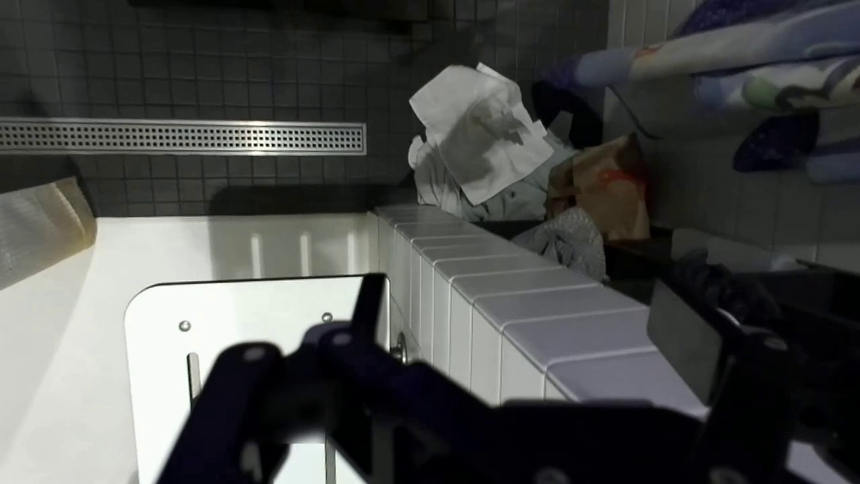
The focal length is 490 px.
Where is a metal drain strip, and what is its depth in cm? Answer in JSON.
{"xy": [31, 135], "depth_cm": 96.4}
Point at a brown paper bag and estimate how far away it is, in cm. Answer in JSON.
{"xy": [598, 180], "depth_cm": 98.4}
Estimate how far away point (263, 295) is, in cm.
66.5
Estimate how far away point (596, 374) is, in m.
0.30
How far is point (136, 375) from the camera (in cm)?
64.3
